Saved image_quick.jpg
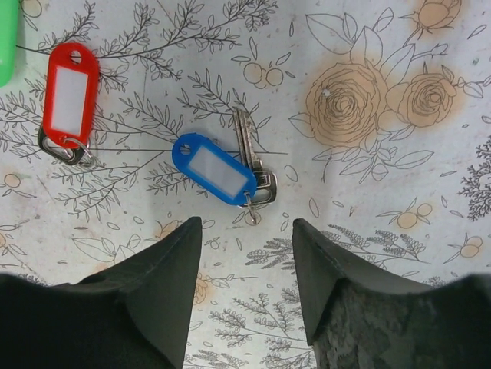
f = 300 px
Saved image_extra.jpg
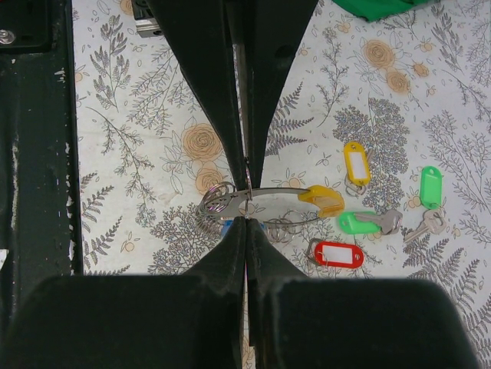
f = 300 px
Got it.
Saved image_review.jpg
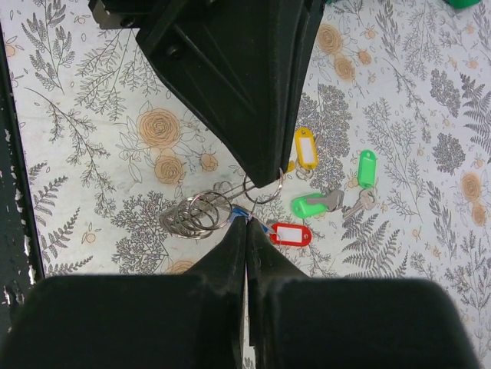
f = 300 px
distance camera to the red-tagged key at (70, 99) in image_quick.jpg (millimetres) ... 141
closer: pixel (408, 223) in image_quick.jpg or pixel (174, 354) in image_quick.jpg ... pixel (174, 354) in image_quick.jpg
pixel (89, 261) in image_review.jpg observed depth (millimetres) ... 253
